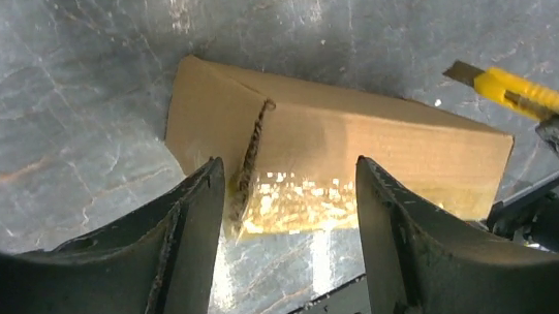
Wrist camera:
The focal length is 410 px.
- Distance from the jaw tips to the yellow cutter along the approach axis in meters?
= 0.067
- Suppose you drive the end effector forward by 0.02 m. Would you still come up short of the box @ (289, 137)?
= no
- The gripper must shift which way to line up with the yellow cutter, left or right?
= right
